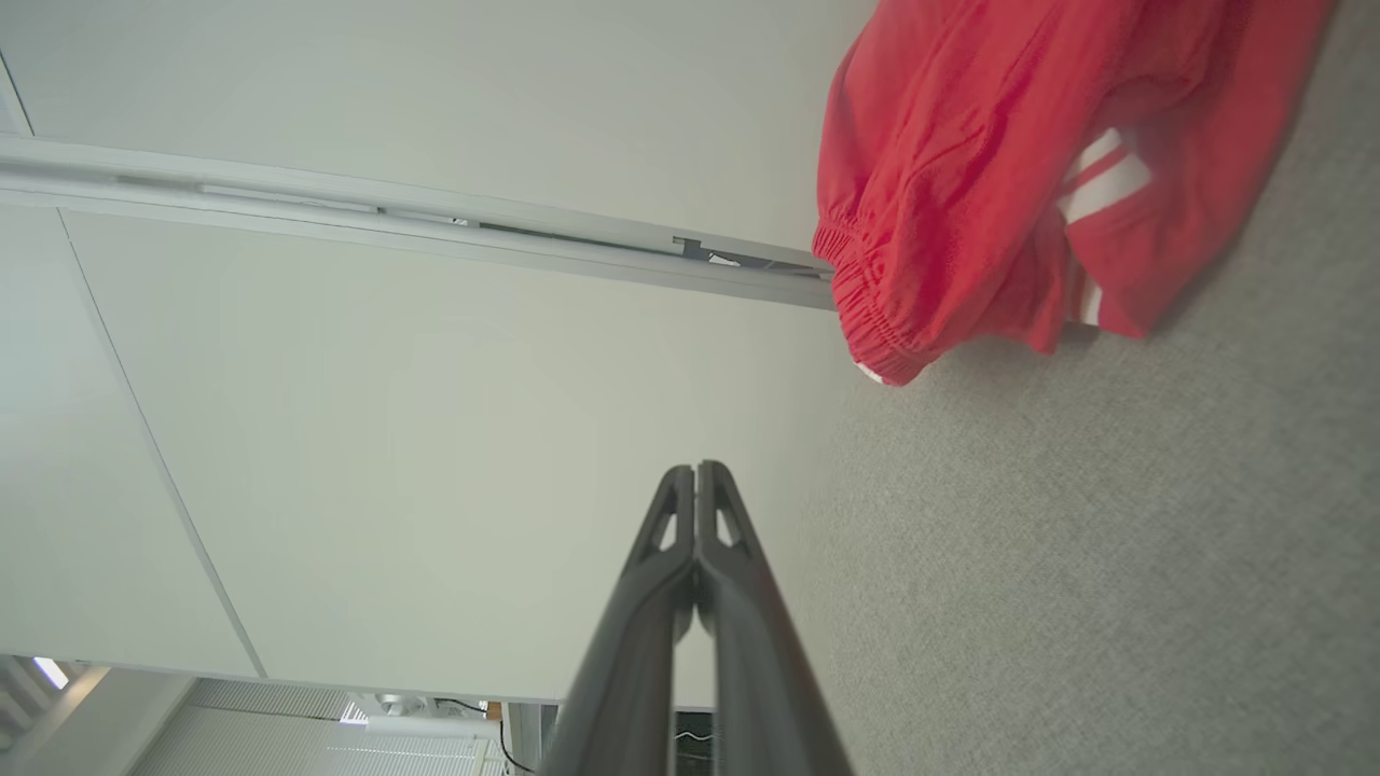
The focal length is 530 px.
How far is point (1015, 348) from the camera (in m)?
0.207
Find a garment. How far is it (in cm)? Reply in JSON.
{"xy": [1003, 184], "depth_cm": 14.9}
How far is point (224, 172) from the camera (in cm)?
60.2
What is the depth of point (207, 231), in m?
0.632
